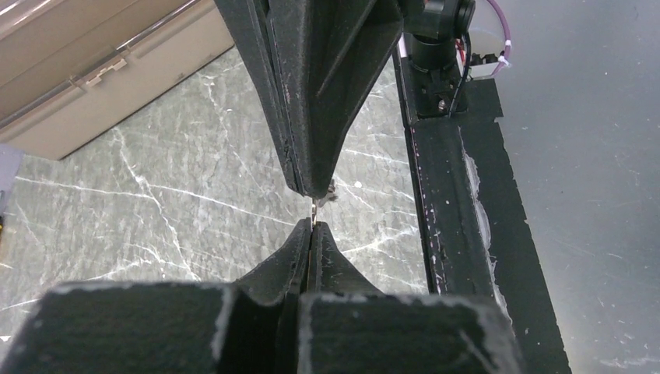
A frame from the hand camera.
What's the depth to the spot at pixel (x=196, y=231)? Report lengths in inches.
19.4 in
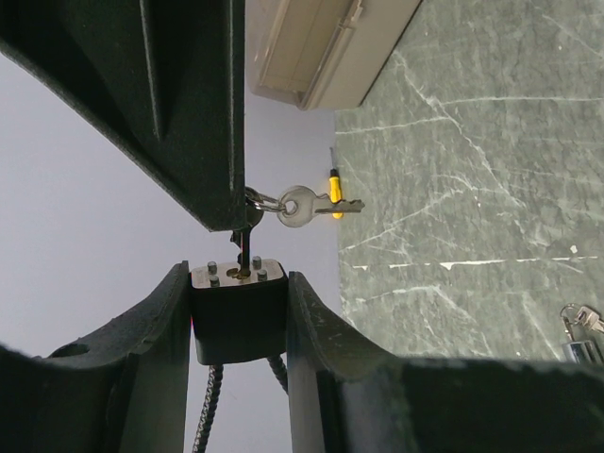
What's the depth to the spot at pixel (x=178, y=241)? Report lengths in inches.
27.5 in
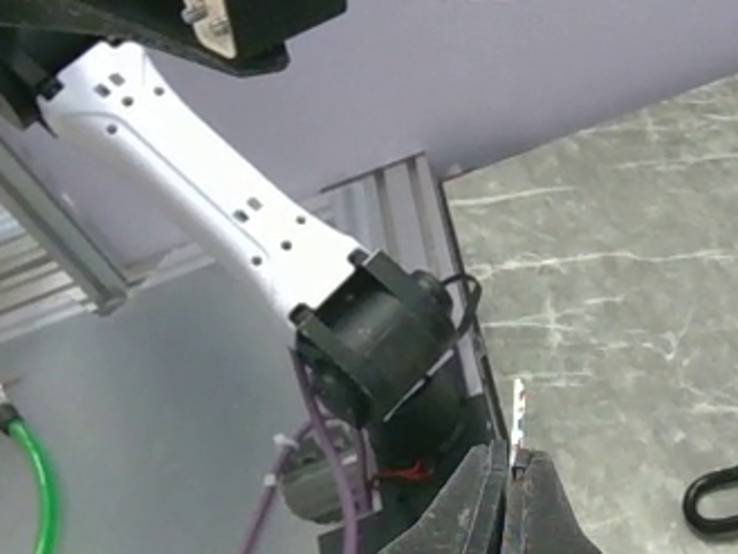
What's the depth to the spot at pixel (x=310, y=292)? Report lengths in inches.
21.7 in
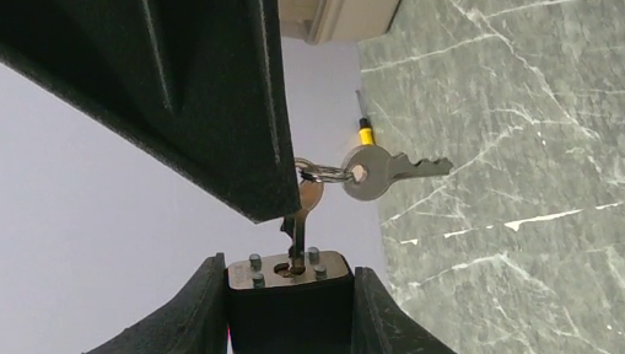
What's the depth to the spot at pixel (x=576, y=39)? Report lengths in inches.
18.0 in
